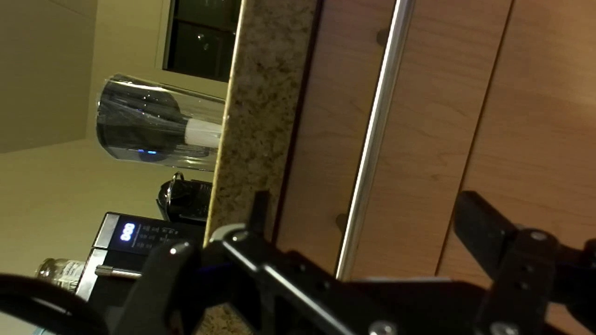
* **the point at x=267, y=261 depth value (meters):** 0.10
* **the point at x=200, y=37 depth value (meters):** 4.27
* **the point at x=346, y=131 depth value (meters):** 0.23
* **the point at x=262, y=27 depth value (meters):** 0.19
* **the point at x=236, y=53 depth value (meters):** 0.19
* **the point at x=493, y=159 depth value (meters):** 0.24
